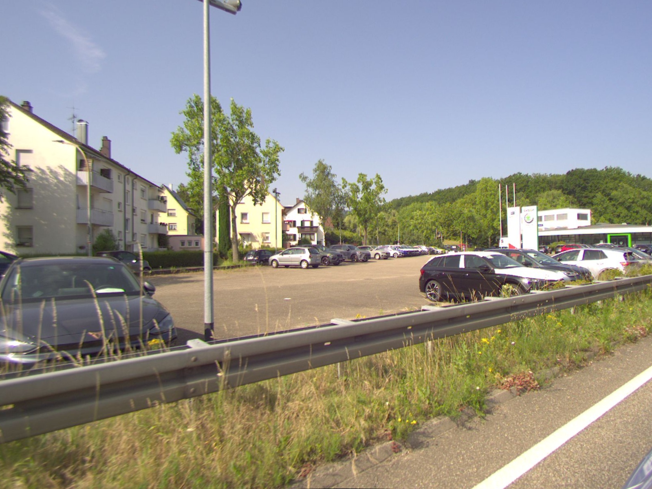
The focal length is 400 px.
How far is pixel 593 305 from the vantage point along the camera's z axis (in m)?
7.08

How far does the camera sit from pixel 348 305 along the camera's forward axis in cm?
1113

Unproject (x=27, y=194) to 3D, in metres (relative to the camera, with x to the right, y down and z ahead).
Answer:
(-21.98, -3.57, 30.96)

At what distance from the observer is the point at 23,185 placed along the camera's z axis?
30.7m

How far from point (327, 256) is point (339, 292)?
1760cm

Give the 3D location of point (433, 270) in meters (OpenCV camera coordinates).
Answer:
(3.36, 0.77, 12.41)

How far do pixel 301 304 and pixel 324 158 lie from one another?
3379 cm

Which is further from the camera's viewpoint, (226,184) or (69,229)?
(69,229)

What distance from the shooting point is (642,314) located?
703 centimetres

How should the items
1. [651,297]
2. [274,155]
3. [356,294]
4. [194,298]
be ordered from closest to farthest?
[651,297], [194,298], [356,294], [274,155]

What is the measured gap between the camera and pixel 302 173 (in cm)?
4458

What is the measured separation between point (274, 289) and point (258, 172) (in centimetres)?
1939

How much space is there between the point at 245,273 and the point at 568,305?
1868 centimetres

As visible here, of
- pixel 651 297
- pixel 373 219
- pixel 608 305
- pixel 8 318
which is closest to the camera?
pixel 8 318

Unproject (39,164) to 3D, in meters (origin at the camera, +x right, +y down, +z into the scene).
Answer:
(-21.14, -5.72, 30.95)

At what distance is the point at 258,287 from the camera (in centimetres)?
1548

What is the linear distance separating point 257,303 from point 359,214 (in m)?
45.0

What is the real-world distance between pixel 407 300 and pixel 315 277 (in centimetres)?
848

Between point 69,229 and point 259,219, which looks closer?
point 69,229

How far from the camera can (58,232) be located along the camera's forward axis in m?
31.0

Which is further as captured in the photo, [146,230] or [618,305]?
[146,230]

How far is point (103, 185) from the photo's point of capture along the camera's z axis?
3378cm

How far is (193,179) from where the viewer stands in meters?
28.8
